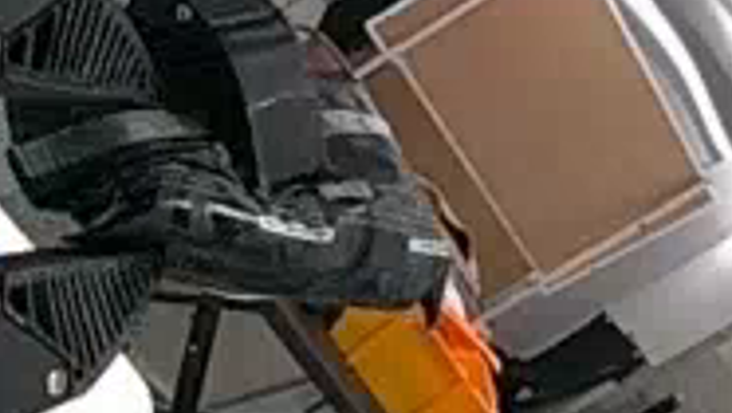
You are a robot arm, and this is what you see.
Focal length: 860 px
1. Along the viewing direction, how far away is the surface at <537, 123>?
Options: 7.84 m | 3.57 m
3.57 m
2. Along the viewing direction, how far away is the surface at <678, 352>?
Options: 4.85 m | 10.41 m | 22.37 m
4.85 m
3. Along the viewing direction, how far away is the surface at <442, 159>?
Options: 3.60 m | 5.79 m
3.60 m
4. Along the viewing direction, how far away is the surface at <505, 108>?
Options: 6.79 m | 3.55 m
3.55 m
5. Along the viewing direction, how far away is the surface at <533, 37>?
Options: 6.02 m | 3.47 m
3.47 m
